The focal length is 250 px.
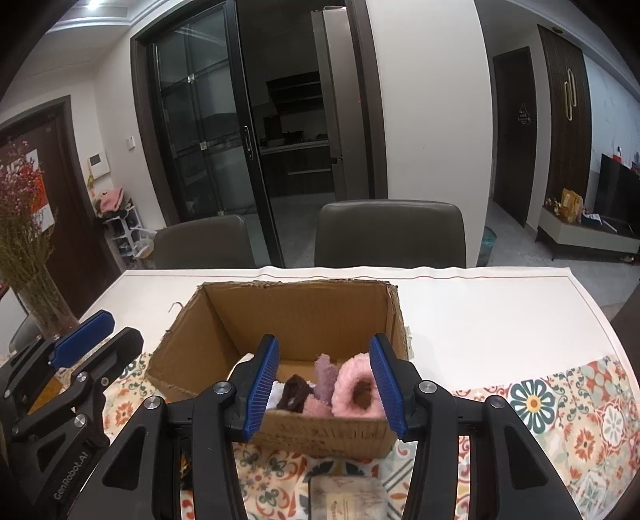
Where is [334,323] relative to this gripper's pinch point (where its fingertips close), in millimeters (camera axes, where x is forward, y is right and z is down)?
(161, 11, 20)

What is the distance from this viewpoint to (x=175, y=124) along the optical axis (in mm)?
1217

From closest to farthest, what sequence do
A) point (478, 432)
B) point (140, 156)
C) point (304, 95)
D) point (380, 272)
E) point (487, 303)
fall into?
1. point (478, 432)
2. point (487, 303)
3. point (380, 272)
4. point (140, 156)
5. point (304, 95)

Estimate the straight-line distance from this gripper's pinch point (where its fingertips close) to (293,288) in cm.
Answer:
14.4

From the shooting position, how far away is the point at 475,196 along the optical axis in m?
1.125

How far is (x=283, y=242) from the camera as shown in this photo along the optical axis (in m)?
2.318

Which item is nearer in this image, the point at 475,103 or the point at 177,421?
the point at 177,421

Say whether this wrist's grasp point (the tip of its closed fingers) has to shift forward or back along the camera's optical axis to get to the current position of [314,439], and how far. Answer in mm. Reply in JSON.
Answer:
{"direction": "forward", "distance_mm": 44}

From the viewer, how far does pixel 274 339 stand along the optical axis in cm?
11.4

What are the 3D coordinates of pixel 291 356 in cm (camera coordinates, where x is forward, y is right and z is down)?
(34.2, -4.7, 11.6)

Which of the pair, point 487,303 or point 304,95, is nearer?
point 487,303

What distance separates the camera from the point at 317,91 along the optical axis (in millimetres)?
2574

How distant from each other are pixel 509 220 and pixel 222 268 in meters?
3.027

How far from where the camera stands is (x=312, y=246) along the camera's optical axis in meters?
2.202

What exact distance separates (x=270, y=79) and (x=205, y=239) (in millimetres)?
3139

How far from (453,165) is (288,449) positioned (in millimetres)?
1332

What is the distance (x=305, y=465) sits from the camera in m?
0.226

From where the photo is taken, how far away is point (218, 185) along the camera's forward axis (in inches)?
57.95

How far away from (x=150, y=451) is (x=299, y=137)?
364.4 centimetres

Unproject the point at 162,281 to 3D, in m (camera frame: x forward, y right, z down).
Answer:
(0.612, -0.474, 0.017)

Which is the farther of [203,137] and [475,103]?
[203,137]

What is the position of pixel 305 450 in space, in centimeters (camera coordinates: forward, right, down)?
(21.4, -2.0, 18.5)

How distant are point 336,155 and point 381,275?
1.147 m

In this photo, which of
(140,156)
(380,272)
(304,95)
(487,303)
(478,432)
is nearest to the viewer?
(478,432)

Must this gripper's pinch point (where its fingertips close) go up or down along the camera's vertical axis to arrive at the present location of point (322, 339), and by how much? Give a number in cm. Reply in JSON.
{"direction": "down", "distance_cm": 4.5}

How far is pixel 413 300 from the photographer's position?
0.437 meters

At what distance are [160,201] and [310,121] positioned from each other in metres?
2.410
